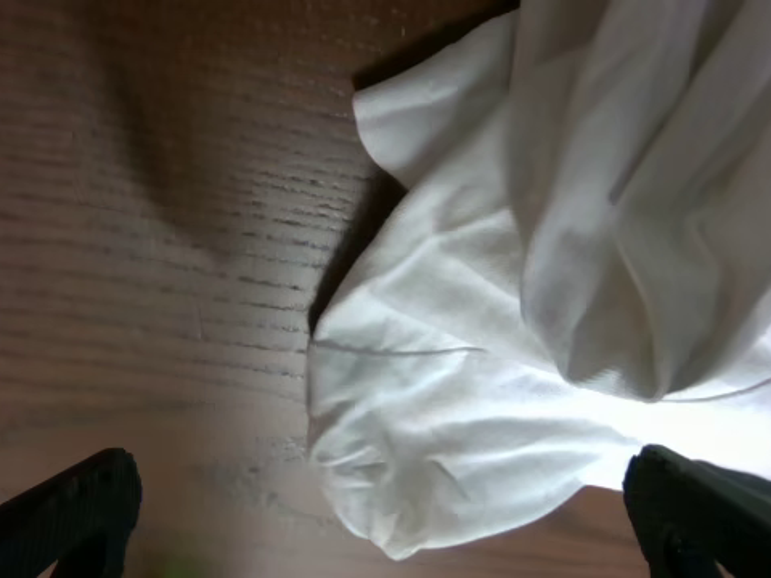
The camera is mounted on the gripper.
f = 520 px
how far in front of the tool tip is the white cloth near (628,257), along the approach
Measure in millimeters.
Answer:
16 millimeters
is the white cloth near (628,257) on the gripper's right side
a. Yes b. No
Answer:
a. Yes
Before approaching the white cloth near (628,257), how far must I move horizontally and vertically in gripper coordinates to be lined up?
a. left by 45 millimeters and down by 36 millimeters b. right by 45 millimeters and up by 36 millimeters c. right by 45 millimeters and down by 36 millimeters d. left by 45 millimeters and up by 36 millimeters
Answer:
b. right by 45 millimeters and up by 36 millimeters
